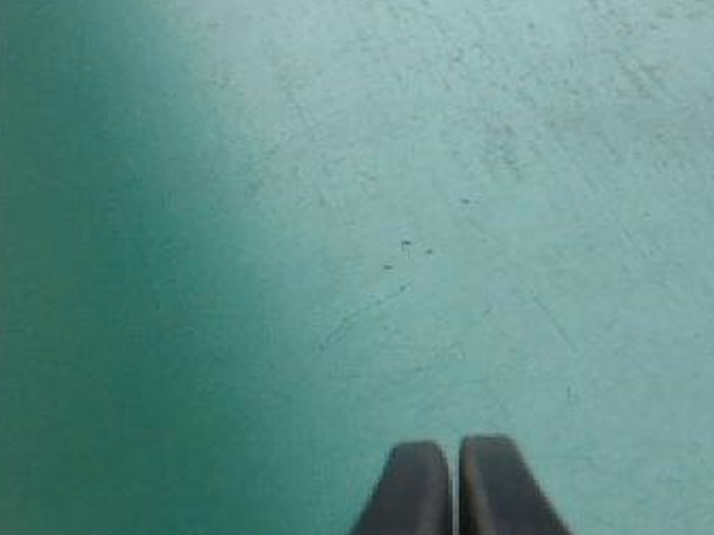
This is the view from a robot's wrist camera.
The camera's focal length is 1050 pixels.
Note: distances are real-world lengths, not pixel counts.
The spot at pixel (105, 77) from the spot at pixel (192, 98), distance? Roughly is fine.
54 mm.

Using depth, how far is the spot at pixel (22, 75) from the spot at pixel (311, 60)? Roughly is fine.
145 mm.

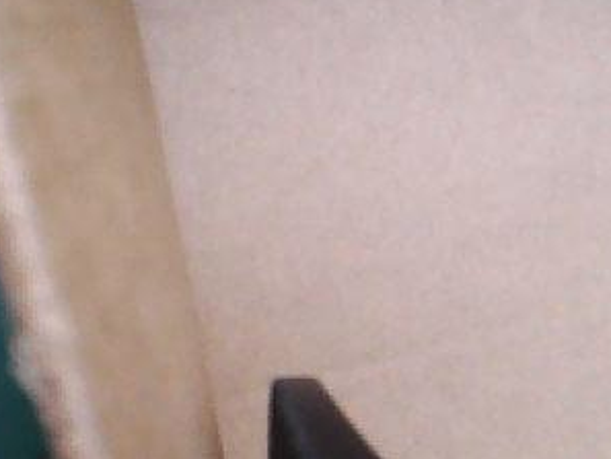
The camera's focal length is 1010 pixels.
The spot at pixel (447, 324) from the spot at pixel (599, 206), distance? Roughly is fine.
31 mm.

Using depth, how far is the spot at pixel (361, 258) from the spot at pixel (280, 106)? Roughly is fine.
28 mm.

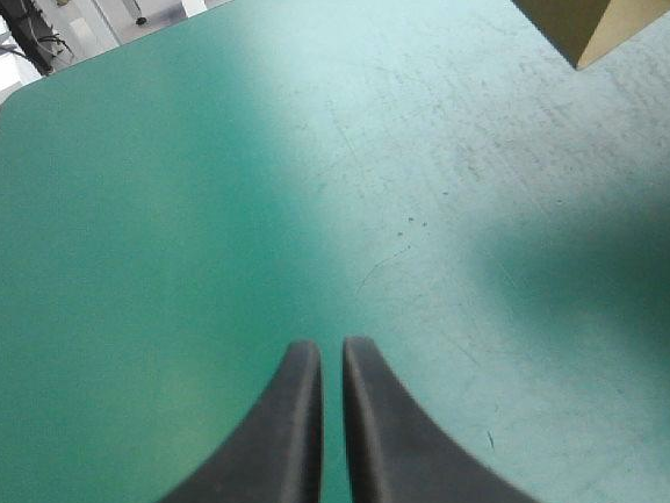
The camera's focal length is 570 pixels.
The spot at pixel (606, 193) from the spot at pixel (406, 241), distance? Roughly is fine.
119 mm.

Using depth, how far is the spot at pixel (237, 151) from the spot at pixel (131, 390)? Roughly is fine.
211 mm.

